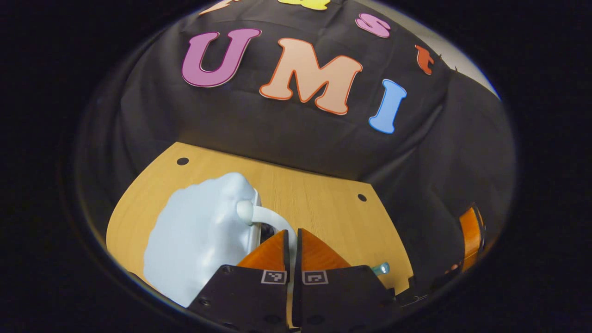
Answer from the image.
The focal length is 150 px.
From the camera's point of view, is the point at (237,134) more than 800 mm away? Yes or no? No
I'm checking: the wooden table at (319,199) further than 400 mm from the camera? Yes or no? Yes
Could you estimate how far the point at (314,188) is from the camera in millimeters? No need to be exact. 623 mm
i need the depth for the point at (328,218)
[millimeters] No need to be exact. 501 mm
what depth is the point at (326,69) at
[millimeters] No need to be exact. 390 mm
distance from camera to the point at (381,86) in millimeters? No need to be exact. 431 mm
